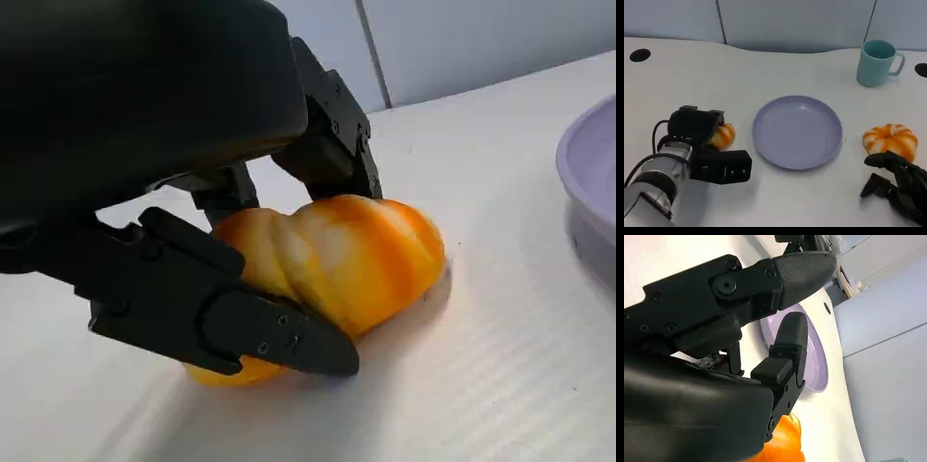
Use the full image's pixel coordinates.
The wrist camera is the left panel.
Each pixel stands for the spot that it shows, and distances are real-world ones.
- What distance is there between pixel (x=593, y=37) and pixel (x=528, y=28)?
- about 55 mm
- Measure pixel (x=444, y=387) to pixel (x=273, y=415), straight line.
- about 57 mm
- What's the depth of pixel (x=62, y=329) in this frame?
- about 261 mm
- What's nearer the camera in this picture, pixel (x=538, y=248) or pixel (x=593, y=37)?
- pixel (x=538, y=248)
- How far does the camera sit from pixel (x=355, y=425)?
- about 112 mm
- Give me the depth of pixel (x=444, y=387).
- about 112 mm
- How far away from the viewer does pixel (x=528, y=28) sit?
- about 344 mm
